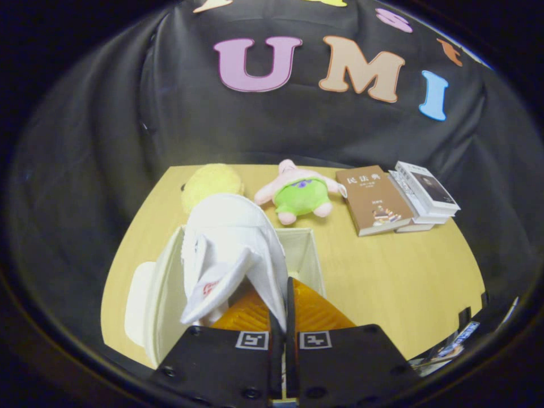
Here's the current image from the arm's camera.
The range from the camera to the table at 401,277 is 34.2 centimetres.
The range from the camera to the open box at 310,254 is 25.0 centimetres.
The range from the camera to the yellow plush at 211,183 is 44.9 centimetres.
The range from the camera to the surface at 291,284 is 13.0 centimetres.
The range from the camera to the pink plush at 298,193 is 43.1 centimetres.
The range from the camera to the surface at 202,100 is 61.7 centimetres.
